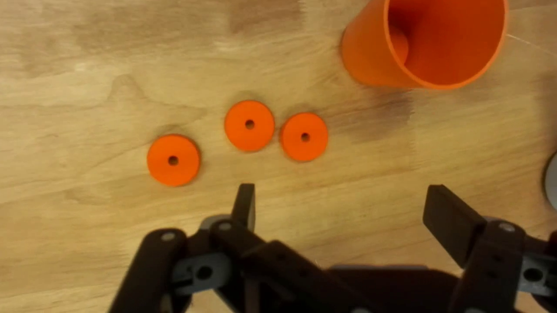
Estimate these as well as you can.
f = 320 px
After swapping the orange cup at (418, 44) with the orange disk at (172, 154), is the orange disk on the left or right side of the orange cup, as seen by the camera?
right
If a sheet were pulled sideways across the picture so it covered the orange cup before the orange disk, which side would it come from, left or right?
right
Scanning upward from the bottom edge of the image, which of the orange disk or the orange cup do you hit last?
the orange cup
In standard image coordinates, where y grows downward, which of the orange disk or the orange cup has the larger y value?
the orange disk
